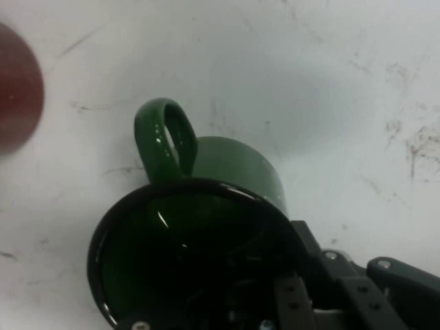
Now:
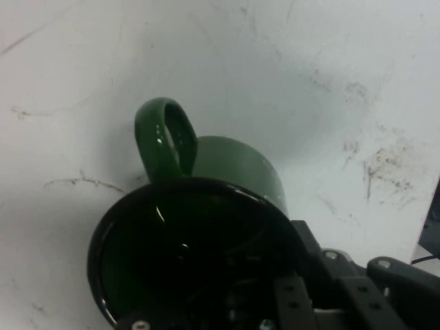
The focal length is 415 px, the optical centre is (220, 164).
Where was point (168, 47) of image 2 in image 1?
[214, 39]
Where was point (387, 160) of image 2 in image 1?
[429, 138]
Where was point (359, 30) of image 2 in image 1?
[397, 13]
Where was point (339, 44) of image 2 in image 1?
[378, 27]
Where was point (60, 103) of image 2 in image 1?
[116, 97]
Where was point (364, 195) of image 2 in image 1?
[408, 174]
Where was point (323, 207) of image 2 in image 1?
[367, 187]
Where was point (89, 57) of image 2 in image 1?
[141, 53]
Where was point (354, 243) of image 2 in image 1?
[400, 222]
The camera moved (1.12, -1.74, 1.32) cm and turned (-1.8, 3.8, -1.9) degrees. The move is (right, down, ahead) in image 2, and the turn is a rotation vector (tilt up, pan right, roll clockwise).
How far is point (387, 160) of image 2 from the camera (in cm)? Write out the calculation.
Same point in image 1: (429, 138)
Lens distortion: small
With the camera's turn undone = (429, 138) rotated by (1.8, -3.8, 1.9) degrees = (397, 132)
Disparity in y = 132 − 160 = -28 px
Pixels from centre = 132 − 164 = -32 px
Depth = (focal length × move down − pixels from centre × move ahead) ÷ disparity = (415 × (-1.74) − (-32) × 1.32) ÷ (-28) = (-722.1 − (-42.24)) ÷ (-28) = -679.86 ÷ (-28) = 24.3 cm
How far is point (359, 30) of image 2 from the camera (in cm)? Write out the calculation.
Same point in image 1: (397, 13)
Lens distortion: small
With the camera's turn undone = (397, 13) rotated by (1.8, -3.8, 1.9) degrees = (372, 8)
Disparity in y = 8 − 30 = -22 px
Pixels from centre = 8 − 164 = -156 px
Depth = (focal length × move down − pixels from centre × move ahead) ÷ disparity = (415 × (-1.74) − (-156) × 1.32) ÷ (-22) = (-722.1 − (-205.92)) ÷ (-22) = -516.18 ÷ (-22) = 23.5 cm
